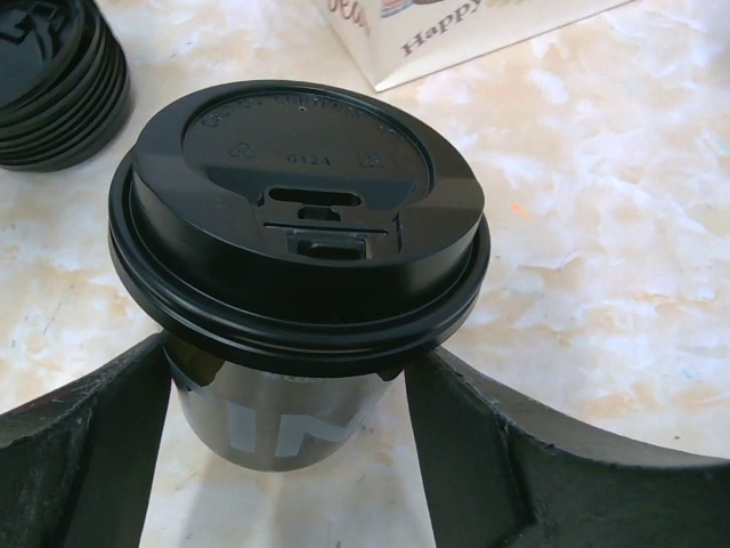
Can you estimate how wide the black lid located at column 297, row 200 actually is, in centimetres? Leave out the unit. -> 8.5
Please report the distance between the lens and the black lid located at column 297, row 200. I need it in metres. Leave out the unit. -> 0.106
